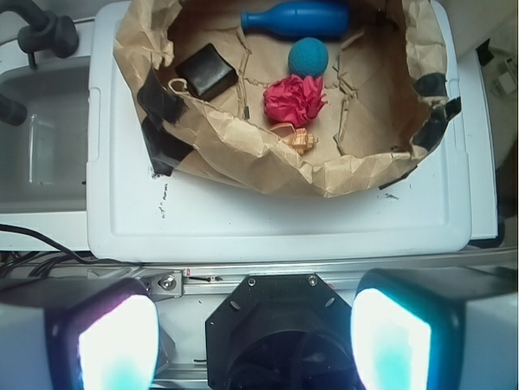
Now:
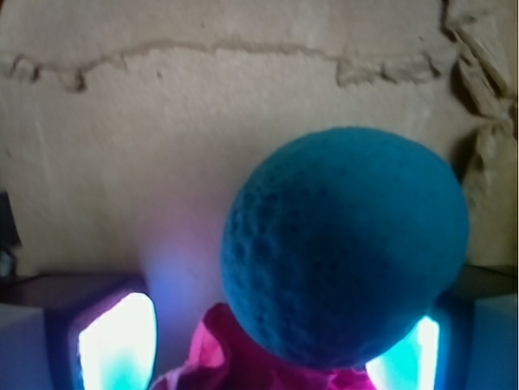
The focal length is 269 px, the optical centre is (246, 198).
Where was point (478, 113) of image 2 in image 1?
[345, 93]
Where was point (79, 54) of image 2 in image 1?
[266, 83]
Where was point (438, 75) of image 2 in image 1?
[335, 86]
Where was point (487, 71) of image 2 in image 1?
[347, 85]
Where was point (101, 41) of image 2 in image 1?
[270, 80]
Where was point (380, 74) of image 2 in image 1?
[323, 87]
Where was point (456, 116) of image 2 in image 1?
[340, 94]
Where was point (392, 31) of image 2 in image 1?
[325, 79]
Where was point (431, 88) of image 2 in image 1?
[334, 89]
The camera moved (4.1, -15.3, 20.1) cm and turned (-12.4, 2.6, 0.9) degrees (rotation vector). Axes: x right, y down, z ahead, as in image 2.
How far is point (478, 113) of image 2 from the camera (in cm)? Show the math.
Match in image 1: (345, 93)
Lens distortion: too large to triangulate
Estimated depth ≈ 5.5 cm
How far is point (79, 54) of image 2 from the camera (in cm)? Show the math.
Match in image 1: (266, 83)
Lens distortion: too large to triangulate
Estimated depth ≈ 5.2 cm
